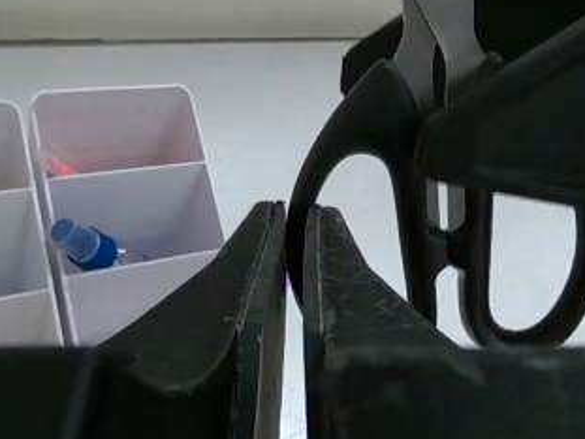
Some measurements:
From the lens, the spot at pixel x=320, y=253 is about 4.4 inches away.
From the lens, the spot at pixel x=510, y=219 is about 26.8 inches away.
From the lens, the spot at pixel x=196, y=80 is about 27.1 inches away.
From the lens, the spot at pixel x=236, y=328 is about 3.4 inches away.
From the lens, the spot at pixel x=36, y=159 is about 15.8 inches away.
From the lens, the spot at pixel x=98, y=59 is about 26.3 inches away.
